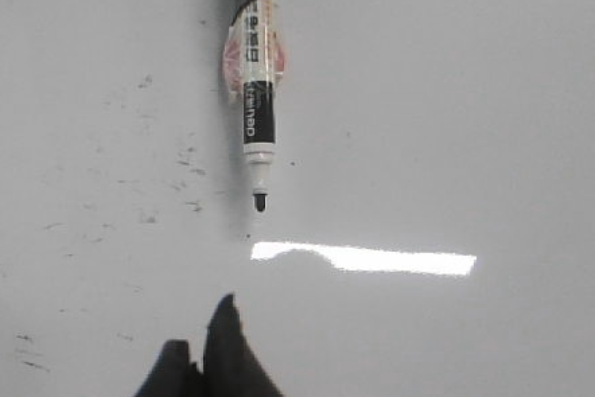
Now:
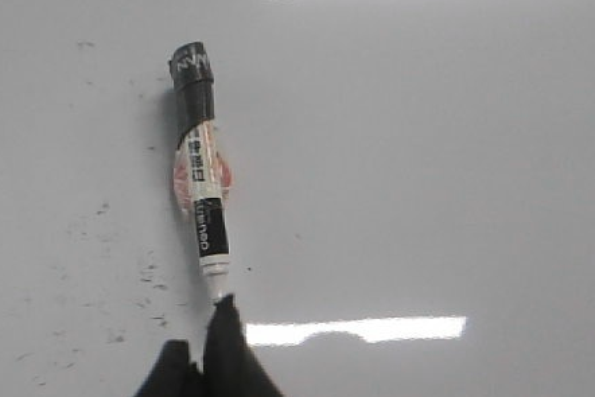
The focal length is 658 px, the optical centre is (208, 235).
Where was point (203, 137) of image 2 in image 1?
[262, 13]
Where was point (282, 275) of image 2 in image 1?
[325, 172]
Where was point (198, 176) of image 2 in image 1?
[251, 56]
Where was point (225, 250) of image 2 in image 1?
[271, 140]
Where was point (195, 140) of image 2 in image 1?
[253, 15]
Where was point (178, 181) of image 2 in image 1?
[229, 59]
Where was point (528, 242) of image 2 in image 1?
[590, 166]
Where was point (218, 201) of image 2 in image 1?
[270, 85]
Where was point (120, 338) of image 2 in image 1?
[152, 219]
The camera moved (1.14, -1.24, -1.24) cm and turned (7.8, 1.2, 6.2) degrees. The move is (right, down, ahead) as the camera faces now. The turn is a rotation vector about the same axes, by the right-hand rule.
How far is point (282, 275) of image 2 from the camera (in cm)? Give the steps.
Match in image 1: (325, 172)
Lens distortion: small
With the camera's turn undone = (325, 172) rotated by (-7.8, -1.2, -6.2) degrees = (308, 250)
Disparity in x = 308 − 282 = 26 px
Pixels from centre = 308 − 208 = 100 px
Depth = (focal length × move right − pixels from centre × move ahead) / disparity = (658 × 1.14 − 100 × (-1.24)) / 26 = (750.12 − (-124)) / 26 = 874.12 / 26 = 33.6 cm
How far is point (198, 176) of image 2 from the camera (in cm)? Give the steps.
Match in image 1: (251, 56)
Lens distortion: small
With the camera's turn undone = (251, 56) rotated by (-7.8, -1.2, -6.2) degrees = (222, 147)
Disparity in y = 147 − 176 = -29 px
Pixels from centre = 147 − 235 = -88 px
Depth = (focal length × move down − pixels from centre × move ahead) / disparity = (658 × (-1.24) − (-88) × (-1.24)) / (-29) = (-815.92 − 109.12) / (-29) = -925.04 / (-29) = 31.9 cm
